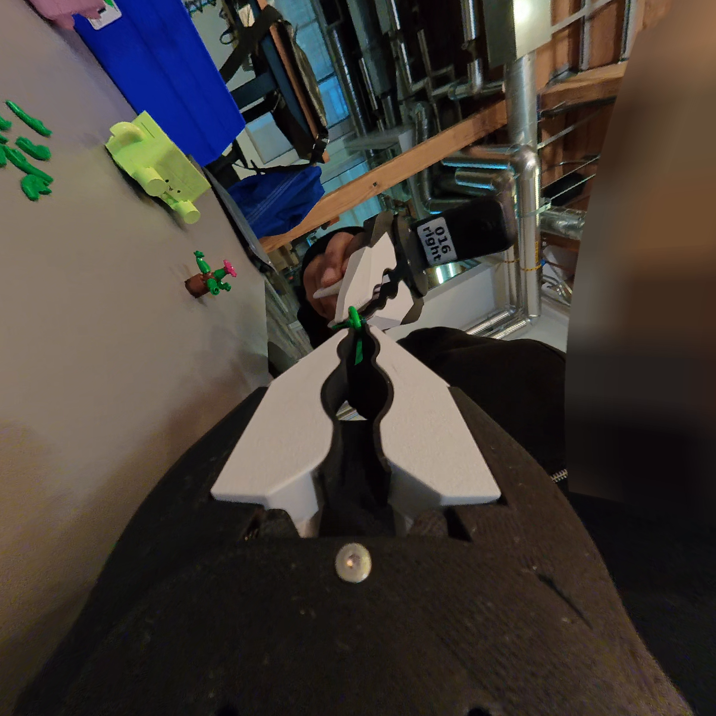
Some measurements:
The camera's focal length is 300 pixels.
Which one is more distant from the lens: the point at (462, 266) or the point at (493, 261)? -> The point at (462, 266)
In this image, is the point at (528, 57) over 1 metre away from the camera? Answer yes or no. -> Yes
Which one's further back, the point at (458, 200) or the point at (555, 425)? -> The point at (458, 200)
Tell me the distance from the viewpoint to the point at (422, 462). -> 0.07 metres
